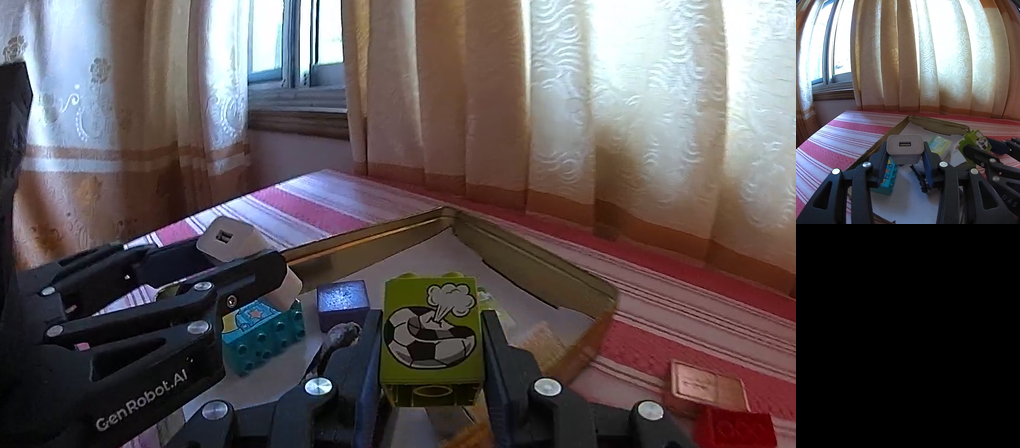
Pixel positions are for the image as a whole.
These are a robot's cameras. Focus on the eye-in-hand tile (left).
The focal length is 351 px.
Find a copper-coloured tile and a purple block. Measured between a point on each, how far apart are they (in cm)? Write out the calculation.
Copper-coloured tile: at (706, 387), depth: about 16.7 cm
Purple block: at (342, 302), depth: about 24.6 cm
Offset in the image plane: about 26.2 cm
Depth offset = 24.6 - 16.7 = 7.9 cm
Straight-line distance = sqrt(offset in the image plane^2 + depth offset^2) = sqrt(26.2^2 + 7.9^2) = 27.4 cm
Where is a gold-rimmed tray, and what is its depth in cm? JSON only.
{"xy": [538, 262], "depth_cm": 28.1}
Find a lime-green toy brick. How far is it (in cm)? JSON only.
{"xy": [432, 338], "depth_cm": 10.2}
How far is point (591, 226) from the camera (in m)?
0.418
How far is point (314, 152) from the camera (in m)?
0.736
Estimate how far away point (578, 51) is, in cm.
32.7
